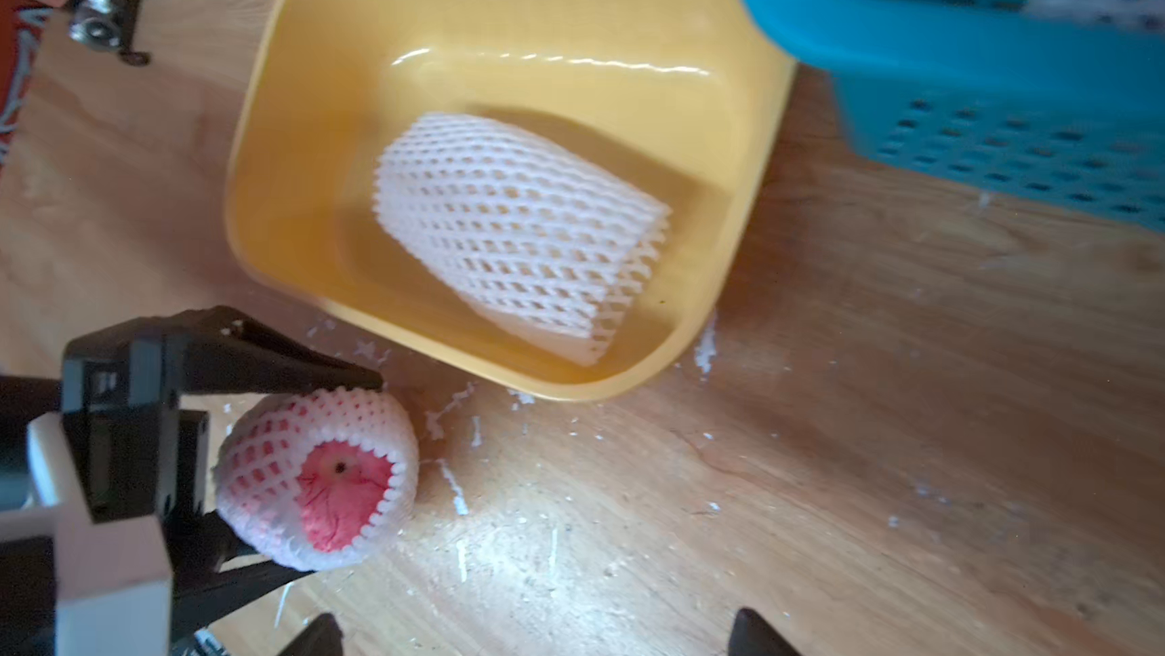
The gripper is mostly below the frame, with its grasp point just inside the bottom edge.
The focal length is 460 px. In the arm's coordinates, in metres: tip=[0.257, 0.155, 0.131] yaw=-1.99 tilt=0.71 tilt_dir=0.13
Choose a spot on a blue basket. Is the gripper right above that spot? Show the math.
Blue basket: pixel (983, 96)
Going straight down, the gripper lands at: (648, 534)
Error right in the image ≈ 0.085 m
Error up in the image ≈ 0.101 m
Image right, in the arm's axes = (cos(yaw), sin(yaw)) = (cos(-1.99), sin(-1.99)) = (-0.407, -0.913)
Image up, in the arm's axes = (-sin(yaw), cos(yaw)) = (0.913, -0.407)
Move = error right · image right + error up · image up = 0.085 · (-0.407, -0.913) + 0.101 · (0.913, -0.407) = (0.058, -0.119) m
Goal = tip + move = (0.257, 0.155) + (0.058, -0.119) = (0.315, 0.036) m
Length of the move = √(0.058² + (-0.119)²) = 0.132 m
Lined up (within 0.02 m)? 0.132 ≥ 0.02, so no
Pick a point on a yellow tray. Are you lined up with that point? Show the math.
Yellow tray: pixel (640, 71)
Going straight down, the gripper lands at: (648, 534)
Error right in the image ≈ 0.003 m
Error up in the image ≈ 0.200 m
Image right, in the arm's axes = (cos(yaw), sin(yaw)) = (cos(-1.99), sin(-1.99)) = (-0.407, -0.913)
Image up, in the arm's axes = (-sin(yaw), cos(yaw)) = (0.913, -0.407)
Move = error right · image right + error up · image up = 0.003 · (-0.407, -0.913) + 0.200 · (0.913, -0.407) = (0.181, -0.084) m
Goal = tip + move = (0.257, 0.155) + (0.181, -0.084) = (0.438, 0.071) m
Length of the move = √(0.181² + (-0.084)²) = 0.200 m
Lined up (within 0.02 m)? 0.200 ≥ 0.02, so no
